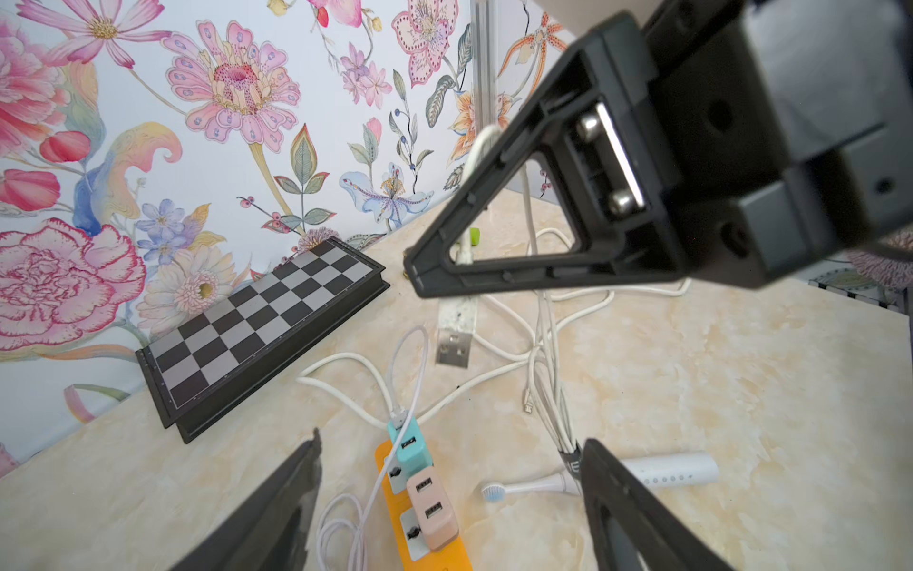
Query: tool tip to the teal adapter @ [408, 444], distance please
(a) 127.0cm
(b) 36.6cm
(c) 19.7cm
(d) 68.2cm
Result: c
